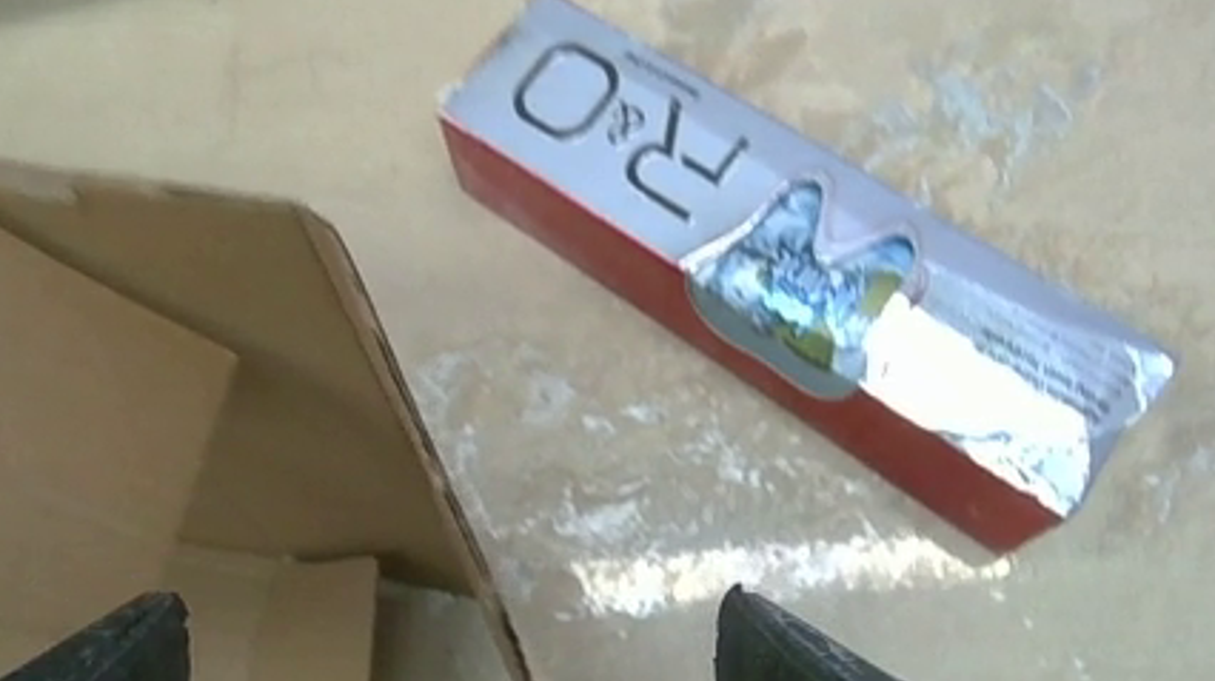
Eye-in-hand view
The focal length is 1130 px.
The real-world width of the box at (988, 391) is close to 5.7 cm.
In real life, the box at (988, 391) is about 18.2 cm long.
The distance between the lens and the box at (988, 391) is 25.2 cm.
